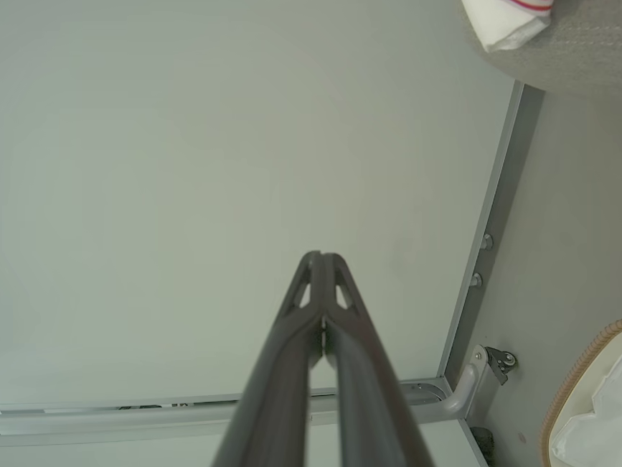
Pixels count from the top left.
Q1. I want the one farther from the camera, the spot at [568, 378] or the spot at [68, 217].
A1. The spot at [68, 217].

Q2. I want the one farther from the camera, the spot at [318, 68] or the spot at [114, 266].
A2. The spot at [114, 266].

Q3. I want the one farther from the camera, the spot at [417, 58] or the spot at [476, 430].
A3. The spot at [476, 430].

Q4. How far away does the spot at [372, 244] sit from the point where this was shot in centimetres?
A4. 72.6 cm.

